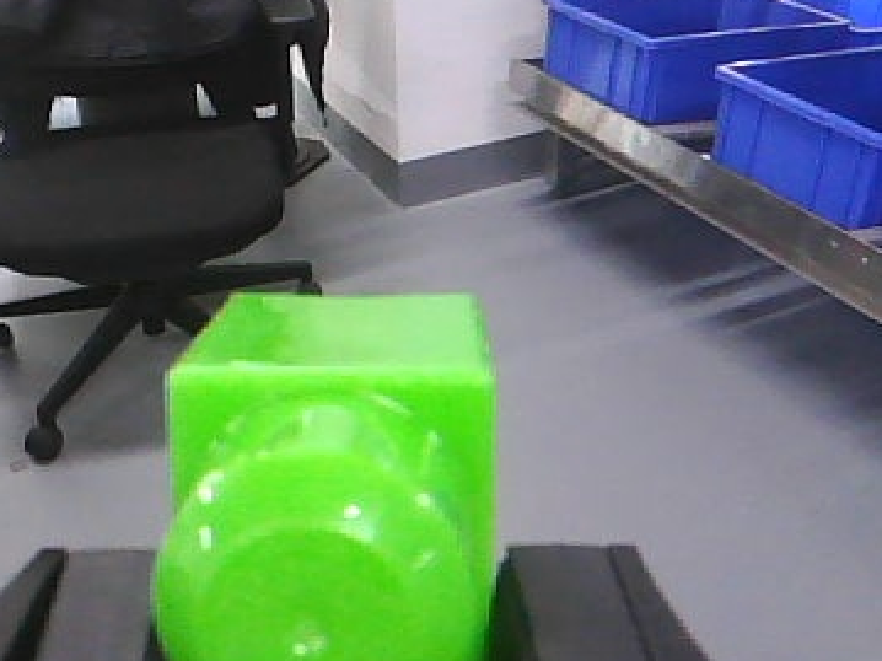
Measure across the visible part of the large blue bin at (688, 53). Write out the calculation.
True size: about 52.0 cm
Opposite edges: (546, 61), (843, 45)
Apparent size = sqrt((843 - 546)^2 + (61 - 45)^2) = 297 px
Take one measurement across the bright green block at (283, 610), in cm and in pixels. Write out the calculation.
True size: about 2.5 cm
Opposite edges: (158, 610), (485, 610)
Apparent size = 485 - 158 = 327 px
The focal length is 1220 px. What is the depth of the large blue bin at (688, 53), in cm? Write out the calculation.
Depth = focal length * true size / apparent size = 1220 * 52.0 / 297 = 213.6 cm
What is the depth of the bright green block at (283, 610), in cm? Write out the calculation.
Depth = focal length * true size / apparent size = 1220 * 2.5 / 327 = 9.3 cm
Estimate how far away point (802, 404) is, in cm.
197.8
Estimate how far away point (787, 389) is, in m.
2.014
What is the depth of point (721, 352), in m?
2.118
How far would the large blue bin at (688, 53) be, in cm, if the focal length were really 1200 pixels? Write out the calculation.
Depth = focal length * true size / apparent size = 1200 * 52.0 / 297 = 210.1 cm
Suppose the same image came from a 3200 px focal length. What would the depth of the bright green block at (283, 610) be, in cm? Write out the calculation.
Depth = focal length * true size / apparent size = 3200 * 2.5 / 327 = 24.5 cm
